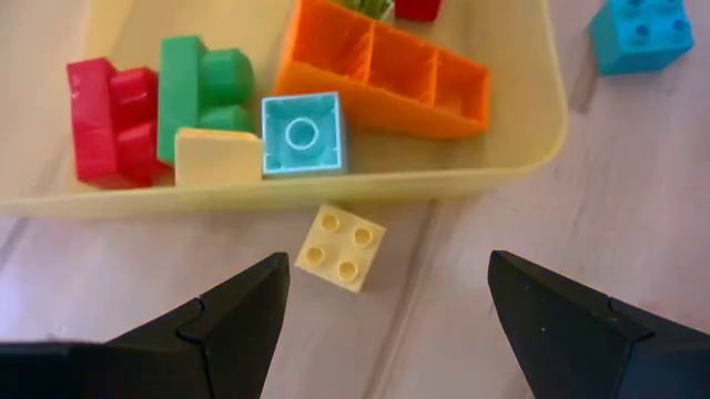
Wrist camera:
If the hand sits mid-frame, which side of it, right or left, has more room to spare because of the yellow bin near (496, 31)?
Left
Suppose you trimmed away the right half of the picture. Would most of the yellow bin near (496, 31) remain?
No
